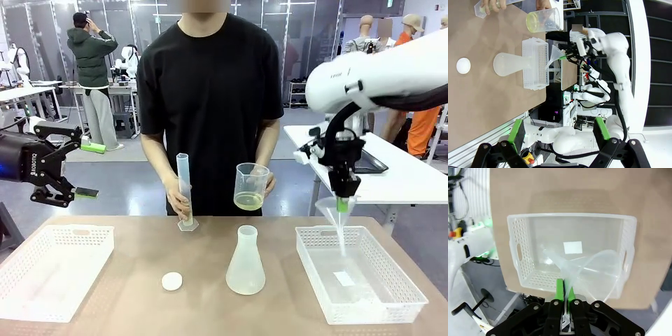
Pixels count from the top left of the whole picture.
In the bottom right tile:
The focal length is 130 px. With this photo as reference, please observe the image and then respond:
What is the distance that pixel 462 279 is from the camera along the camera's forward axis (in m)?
2.072

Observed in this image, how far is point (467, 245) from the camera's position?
43.8 centimetres

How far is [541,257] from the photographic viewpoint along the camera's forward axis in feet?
1.301

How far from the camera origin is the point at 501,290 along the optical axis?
6.554 feet

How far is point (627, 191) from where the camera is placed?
0.250 metres

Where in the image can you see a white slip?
(573, 247)

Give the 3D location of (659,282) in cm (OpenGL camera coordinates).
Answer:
(33.2, -9.9, -33.0)

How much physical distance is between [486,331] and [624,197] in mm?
1916

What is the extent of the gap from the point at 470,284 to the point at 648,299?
3012mm

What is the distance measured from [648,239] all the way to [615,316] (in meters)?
0.296

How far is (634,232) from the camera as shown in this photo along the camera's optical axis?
22.6 centimetres

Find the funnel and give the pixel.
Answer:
[602,269]

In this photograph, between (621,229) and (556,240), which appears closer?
(621,229)

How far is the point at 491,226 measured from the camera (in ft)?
1.824

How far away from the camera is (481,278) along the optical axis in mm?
2034

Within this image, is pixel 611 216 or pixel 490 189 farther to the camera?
pixel 490 189

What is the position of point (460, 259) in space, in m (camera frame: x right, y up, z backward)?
(-0.409, -0.027, -0.403)

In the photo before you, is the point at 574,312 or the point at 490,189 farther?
the point at 490,189

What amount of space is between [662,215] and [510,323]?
1.241 feet
